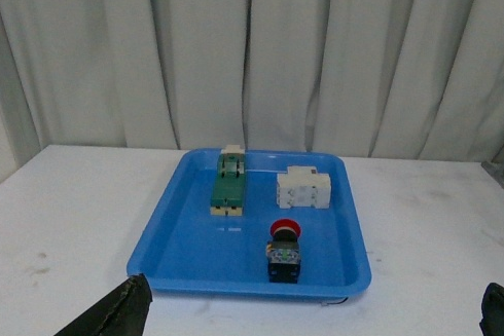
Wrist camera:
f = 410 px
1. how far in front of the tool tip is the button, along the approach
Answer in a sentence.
Along where the gripper points, the separation between its tips and the button is 293 mm.
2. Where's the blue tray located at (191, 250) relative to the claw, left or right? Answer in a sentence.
The lateral correction needed for the blue tray is to the left.
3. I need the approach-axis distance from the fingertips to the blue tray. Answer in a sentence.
The remaining forward travel before the fingers are even with the blue tray is 329 mm.
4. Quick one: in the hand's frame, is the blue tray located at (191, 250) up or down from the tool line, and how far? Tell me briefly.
It's 247 mm down.
